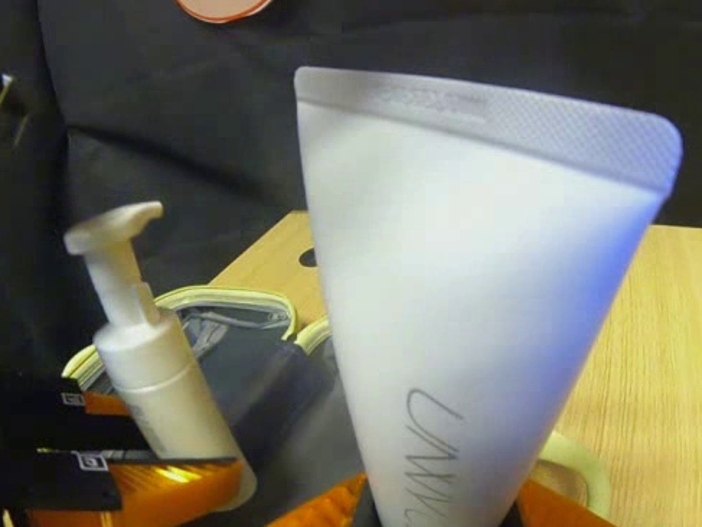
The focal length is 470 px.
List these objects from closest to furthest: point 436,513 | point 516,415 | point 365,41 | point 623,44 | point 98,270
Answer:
1. point 516,415
2. point 436,513
3. point 98,270
4. point 623,44
5. point 365,41

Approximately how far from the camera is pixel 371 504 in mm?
117

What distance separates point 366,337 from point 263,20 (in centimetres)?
62.3

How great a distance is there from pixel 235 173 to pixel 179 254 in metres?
0.224

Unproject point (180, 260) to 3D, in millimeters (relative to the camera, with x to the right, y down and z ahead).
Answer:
(-327, -13, 874)

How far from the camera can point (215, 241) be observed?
33.72 inches

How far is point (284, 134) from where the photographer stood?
0.679 metres

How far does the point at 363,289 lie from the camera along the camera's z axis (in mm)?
66

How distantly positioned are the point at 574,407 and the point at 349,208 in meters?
0.359

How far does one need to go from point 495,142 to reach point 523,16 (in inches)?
20.37

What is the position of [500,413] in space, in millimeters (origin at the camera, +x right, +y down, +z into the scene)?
(22, 25, 66)

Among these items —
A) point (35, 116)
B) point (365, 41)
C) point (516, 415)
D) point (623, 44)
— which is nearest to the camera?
point (516, 415)

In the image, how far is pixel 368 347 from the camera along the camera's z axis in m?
0.072

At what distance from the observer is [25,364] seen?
0.635 m

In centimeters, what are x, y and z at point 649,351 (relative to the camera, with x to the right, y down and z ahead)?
(27.2, 8.7, 36.7)

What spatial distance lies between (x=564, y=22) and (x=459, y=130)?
0.515 metres

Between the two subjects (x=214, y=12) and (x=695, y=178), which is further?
(x=214, y=12)

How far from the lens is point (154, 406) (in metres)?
0.198

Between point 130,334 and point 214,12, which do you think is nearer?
point 130,334

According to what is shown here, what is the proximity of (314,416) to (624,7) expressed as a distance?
0.548 metres

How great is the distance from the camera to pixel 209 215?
835 mm

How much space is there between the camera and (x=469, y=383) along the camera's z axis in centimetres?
6.4

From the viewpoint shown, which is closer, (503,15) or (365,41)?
(503,15)
